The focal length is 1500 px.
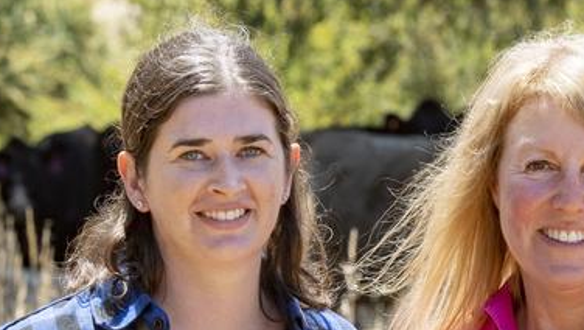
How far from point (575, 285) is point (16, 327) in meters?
1.08

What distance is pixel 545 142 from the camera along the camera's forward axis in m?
2.92

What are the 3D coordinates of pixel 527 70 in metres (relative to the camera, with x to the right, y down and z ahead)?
(0.47, -0.19, 2.99)

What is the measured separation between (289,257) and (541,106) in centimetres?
59

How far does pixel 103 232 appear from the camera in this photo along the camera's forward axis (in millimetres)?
2929

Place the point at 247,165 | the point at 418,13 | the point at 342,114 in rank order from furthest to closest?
the point at 342,114 > the point at 418,13 > the point at 247,165

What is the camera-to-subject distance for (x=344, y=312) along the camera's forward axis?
5.37 metres

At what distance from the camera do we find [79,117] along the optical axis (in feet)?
63.3

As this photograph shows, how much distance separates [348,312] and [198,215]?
8.97ft

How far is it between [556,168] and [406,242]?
0.66m

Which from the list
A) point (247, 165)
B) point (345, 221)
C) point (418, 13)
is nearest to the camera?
point (247, 165)

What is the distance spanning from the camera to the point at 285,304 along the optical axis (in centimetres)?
295

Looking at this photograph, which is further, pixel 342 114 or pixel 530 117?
pixel 342 114

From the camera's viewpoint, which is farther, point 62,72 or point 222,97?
point 62,72

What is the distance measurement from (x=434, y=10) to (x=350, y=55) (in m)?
4.10

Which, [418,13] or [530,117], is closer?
[530,117]

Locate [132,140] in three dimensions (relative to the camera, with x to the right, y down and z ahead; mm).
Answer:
(-300, -45, 2843)

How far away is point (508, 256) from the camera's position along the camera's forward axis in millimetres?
3242

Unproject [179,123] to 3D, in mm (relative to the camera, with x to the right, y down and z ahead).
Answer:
(-206, -75, 2754)

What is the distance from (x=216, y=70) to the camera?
9.19ft

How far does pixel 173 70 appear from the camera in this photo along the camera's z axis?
2.81 metres

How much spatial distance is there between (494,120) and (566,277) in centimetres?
36

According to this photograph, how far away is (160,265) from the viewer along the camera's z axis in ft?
9.42
